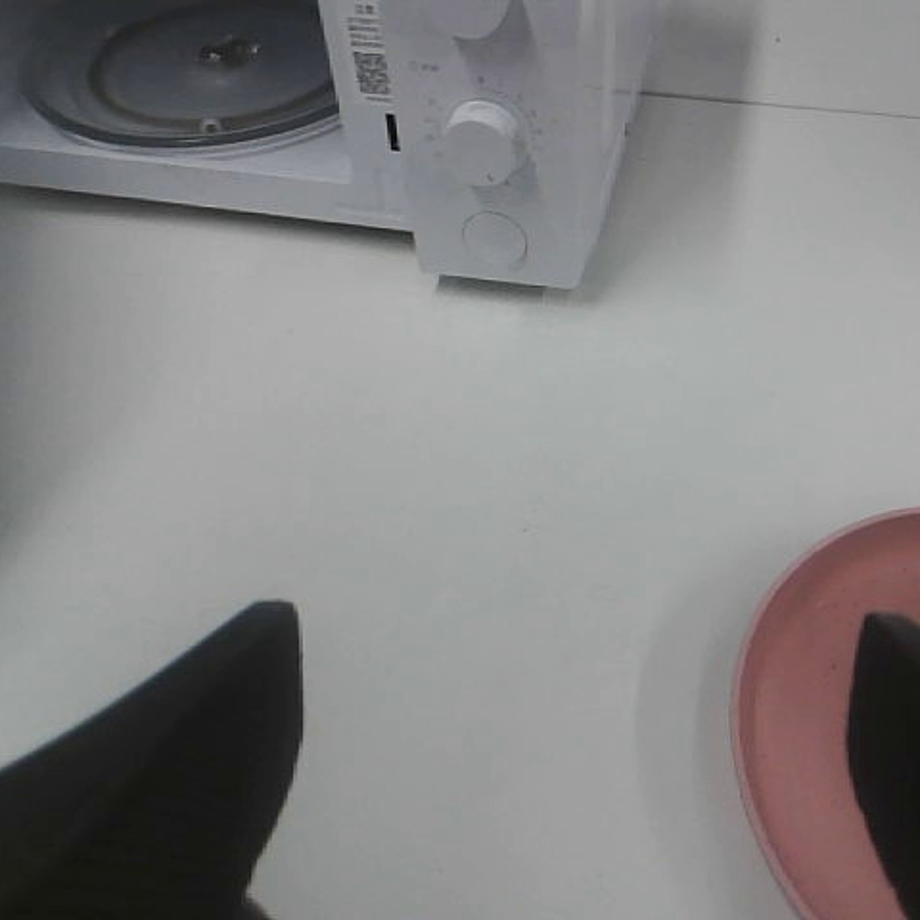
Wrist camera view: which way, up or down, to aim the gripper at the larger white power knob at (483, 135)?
Needs to go up.

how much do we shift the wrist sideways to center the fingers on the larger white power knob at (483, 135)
Something like 45 mm to the left.

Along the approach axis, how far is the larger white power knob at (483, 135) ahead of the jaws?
Approx. 374 mm.

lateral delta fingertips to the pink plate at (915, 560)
Maybe 137 mm to the right.

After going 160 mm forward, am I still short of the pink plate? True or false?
true

